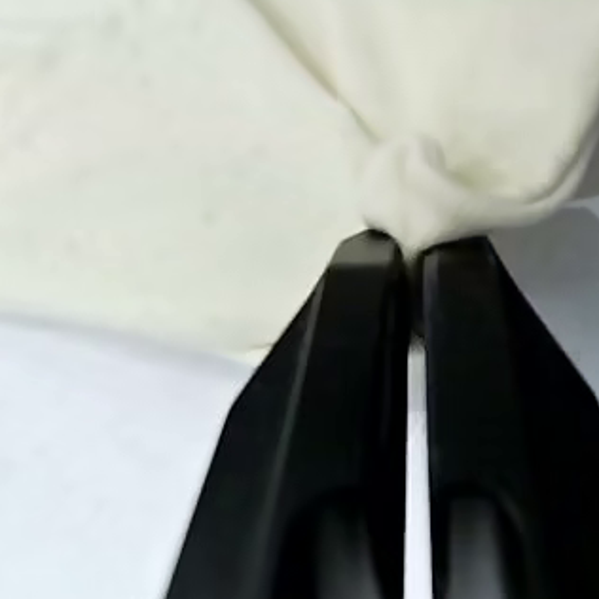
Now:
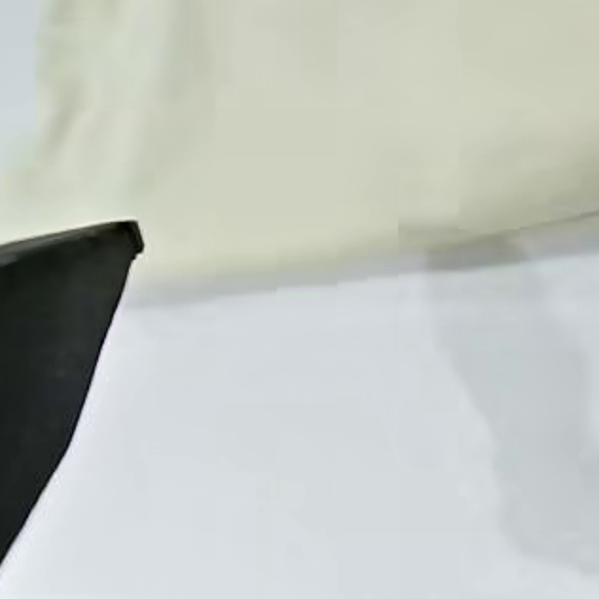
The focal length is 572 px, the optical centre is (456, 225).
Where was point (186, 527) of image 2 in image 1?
out of view
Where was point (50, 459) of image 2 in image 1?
on the gripper
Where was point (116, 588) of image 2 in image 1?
out of view
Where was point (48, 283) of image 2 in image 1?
on the gripper
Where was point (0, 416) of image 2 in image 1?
on the gripper
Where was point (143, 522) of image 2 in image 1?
out of view
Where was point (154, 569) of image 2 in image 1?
out of view
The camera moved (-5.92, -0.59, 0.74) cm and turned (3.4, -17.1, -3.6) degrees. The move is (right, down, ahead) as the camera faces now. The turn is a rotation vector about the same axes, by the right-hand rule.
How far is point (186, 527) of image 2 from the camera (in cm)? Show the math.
Match in image 1: out of view, so can't triangulate
Depth ≈ 19.1 cm
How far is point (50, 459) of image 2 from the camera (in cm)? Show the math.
Match in image 1: it moves with the camera, so can't triangulate
Depth ≈ 7.7 cm
